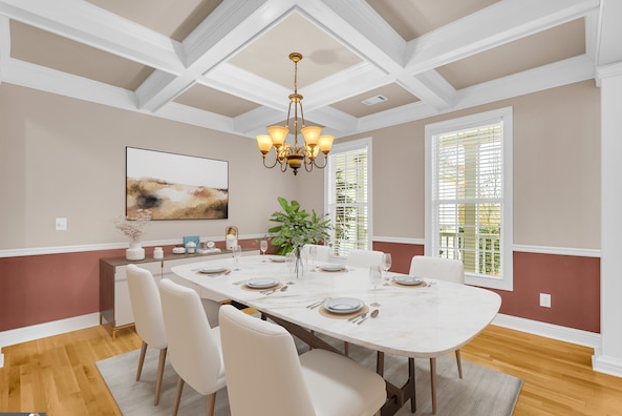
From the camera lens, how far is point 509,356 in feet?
8.68

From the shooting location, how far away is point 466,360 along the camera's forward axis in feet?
8.50

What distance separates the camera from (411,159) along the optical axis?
4.09m

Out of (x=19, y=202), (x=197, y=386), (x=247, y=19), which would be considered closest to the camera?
(x=197, y=386)

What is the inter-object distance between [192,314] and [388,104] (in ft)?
11.6

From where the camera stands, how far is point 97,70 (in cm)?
310

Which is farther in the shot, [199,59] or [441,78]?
[441,78]

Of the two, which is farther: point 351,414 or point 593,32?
point 593,32

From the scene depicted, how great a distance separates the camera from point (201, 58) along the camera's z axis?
8.18ft

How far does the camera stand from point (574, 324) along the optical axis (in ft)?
9.48

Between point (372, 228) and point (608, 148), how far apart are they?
268 cm

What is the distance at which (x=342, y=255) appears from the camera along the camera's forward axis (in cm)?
497

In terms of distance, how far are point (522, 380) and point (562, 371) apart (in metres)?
0.44

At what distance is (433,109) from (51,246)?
4545 millimetres

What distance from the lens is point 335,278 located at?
2.27 metres

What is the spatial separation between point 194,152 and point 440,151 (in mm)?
3253

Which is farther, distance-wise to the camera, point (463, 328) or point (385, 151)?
point (385, 151)

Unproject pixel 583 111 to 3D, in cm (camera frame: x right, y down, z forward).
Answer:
(258, -91, 286)

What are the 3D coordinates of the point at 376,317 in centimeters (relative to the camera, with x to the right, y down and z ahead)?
(32, 53, 147)

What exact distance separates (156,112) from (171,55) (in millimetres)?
1453

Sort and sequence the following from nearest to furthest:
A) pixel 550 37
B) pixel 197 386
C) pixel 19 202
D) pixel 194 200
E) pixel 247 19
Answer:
pixel 197 386 < pixel 247 19 < pixel 550 37 < pixel 19 202 < pixel 194 200

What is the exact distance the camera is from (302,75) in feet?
10.4

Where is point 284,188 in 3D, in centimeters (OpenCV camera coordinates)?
(-46, -34, 541)
